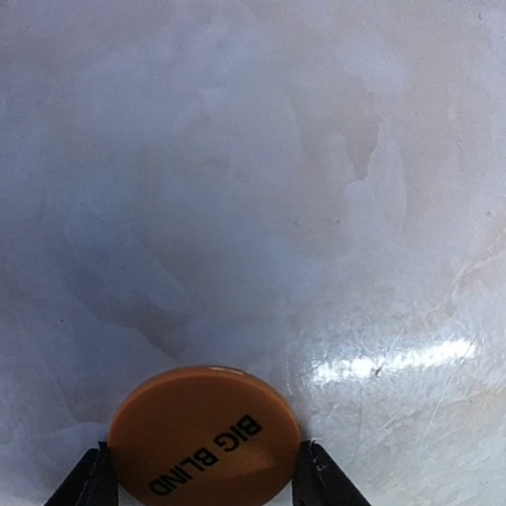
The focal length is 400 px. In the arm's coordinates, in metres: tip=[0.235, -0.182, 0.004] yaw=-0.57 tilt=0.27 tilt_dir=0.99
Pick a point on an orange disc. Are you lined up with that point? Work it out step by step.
Orange disc: pixel (203, 443)
Spot straight below the gripper: (203, 466)
Gap right in the image ≈ 0.001 m
Gap up in the image ≈ 0.010 m
Image right, in the arm's axes = (cos(yaw), sin(yaw)) = (cos(-0.57), sin(-0.57)) = (0.842, -0.540)
Image up, in the arm's axes = (-sin(yaw), cos(yaw)) = (0.540, 0.842)
Move = gap right · image right + gap up · image up = 0.001 · (0.842, -0.540) + 0.010 · (0.540, 0.842) = (0.006, 0.008) m
Target = tip + move = (0.235, -0.182) + (0.006, 0.008) = (0.241, -0.174) m
Length of the move = √(0.006² + 0.008²) = 0.010 m
Lined up (within 0.02 m)? 0.010 < 0.02, so yes
